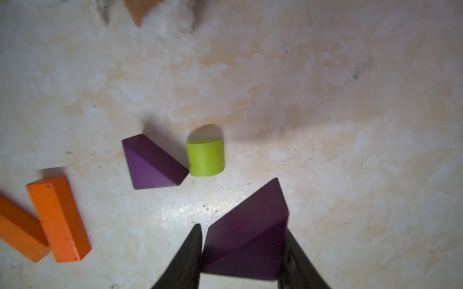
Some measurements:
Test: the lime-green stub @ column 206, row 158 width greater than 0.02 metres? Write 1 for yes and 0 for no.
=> 1
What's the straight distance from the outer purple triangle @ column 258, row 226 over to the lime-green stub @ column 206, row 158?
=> 0.078 metres or so.
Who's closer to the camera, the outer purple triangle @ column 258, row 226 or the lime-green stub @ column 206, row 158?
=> That's the outer purple triangle.
